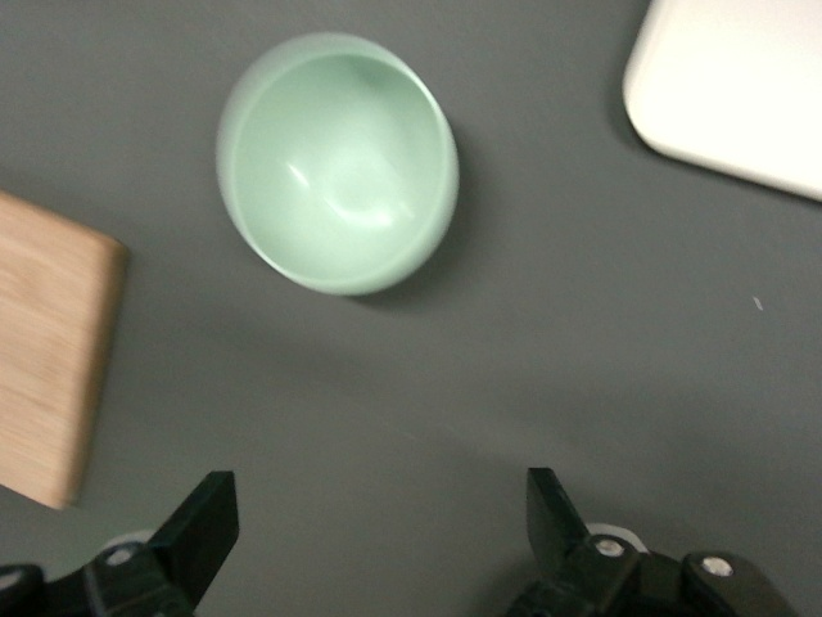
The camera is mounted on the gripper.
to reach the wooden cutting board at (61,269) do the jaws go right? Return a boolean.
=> False
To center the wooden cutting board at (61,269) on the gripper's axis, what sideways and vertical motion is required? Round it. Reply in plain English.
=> The sideways and vertical offset from the gripper's axis to the wooden cutting board at (61,269) is 26 cm left and 8 cm up.
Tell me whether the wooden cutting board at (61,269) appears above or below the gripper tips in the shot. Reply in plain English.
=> In the shot, the wooden cutting board at (61,269) is above the gripper tips.
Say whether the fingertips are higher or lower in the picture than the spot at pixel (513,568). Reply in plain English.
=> In the picture, the fingertips appear higher than the spot at pixel (513,568).
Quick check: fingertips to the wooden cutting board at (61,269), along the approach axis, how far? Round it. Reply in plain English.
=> The forward distance from the fingertips along the gripper's pointing direction to the wooden cutting board at (61,269) is 22 cm.
